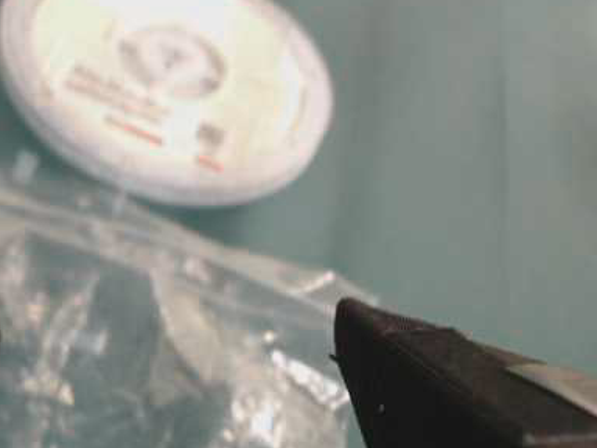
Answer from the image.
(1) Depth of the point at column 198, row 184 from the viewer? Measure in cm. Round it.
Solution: 50 cm
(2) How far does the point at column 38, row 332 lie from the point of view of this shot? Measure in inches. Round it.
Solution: 17 in
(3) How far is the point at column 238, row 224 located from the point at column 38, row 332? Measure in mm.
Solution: 126 mm
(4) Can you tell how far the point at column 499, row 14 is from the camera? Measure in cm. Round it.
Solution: 71 cm
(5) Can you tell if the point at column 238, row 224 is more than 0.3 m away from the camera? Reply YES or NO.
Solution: YES
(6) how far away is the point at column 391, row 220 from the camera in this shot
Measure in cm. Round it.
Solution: 55 cm
